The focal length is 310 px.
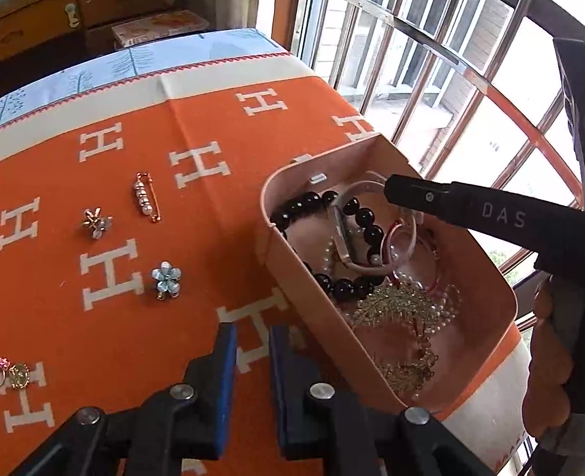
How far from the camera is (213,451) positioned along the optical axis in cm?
6.1

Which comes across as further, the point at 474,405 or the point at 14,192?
the point at 14,192

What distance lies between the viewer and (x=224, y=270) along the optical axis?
8.11 inches

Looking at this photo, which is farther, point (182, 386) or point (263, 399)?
point (263, 399)

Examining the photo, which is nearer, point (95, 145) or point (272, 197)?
point (272, 197)

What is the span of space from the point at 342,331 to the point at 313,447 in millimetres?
95

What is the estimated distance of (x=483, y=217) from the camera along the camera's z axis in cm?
10.7

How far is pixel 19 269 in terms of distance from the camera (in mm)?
171

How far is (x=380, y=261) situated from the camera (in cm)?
20.5

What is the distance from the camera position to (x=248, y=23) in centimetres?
56.2

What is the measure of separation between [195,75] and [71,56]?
0.846 metres

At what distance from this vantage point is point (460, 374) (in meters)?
0.166

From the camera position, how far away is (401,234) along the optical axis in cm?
21.7

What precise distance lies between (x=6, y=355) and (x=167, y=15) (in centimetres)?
95.1

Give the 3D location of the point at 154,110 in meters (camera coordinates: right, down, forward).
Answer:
(-0.141, -0.136, 0.285)

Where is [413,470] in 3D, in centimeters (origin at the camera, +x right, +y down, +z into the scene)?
(2.8, 4.8, 4.9)

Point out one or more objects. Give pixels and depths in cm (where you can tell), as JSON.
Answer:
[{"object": "pink tray", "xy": [500, 293], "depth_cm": 19.2}, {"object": "gold hair comb", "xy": [399, 306], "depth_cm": 19.2}, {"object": "pearl pin", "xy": [147, 195], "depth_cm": 22.6}, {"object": "black bead bracelet", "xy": [350, 288]}, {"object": "orange H-patterned cloth", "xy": [33, 283], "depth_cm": 16.9}, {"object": "pink smartwatch", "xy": [345, 237], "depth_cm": 20.3}]

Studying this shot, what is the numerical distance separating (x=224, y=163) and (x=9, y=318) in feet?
0.717
